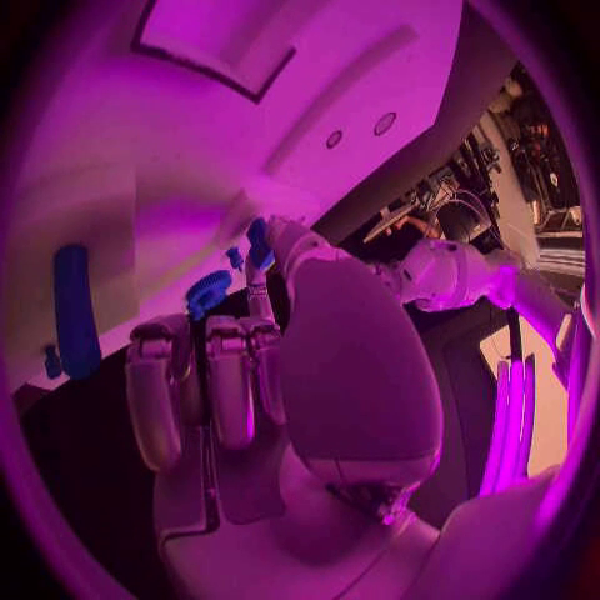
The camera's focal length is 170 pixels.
What's the distance from my viewpoint to the spot at pixel (373, 153)? Roughly is fine.
Answer: About 5 inches.
Relative to the camera, is the spot at pixel (198, 159) farther off than the spot at pixel (283, 161)? Write 1 for yes and 0 for no.
Answer: 0
What is the depth value of the spot at pixel (228, 229)? Roughly is fine.
Answer: About 5 inches.
What's the distance to the spot at pixel (211, 175) from the camera position? Roughly is fine.
Answer: About 3 inches.
Give the depth of the spot at pixel (324, 131) relative to the camera. Roughly is fine.
Answer: About 3 inches.
how far away is the spot at pixel (338, 156) from the camera in this shot
Roughly is fine.
Answer: About 4 inches.
